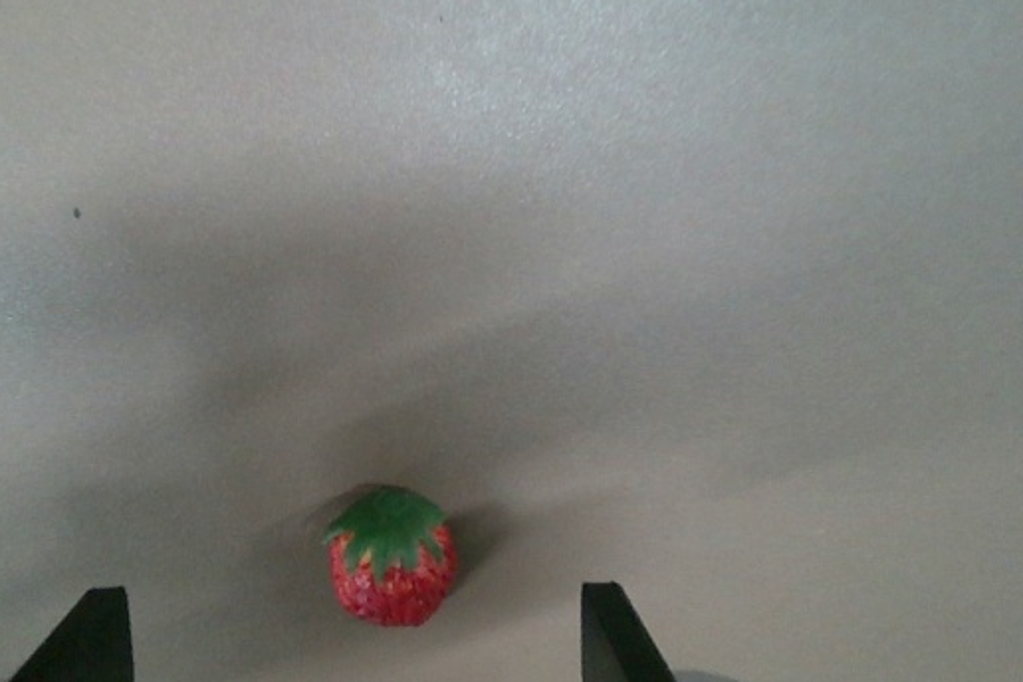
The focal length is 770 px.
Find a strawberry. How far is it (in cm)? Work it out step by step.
Location: (391, 552)
Edges: (375, 490), (408, 625)
Apparent span = √((408 - 375)² + (625 - 490)²) = 139 px
Actual span ≈ 3.3 cm
Distance from the camera = focal length · actual span / apparent span = 770 · 3.3 / 139 = 18.3 cm
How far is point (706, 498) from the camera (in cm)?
20.0
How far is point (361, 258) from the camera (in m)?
0.187
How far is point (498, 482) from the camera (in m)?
0.199
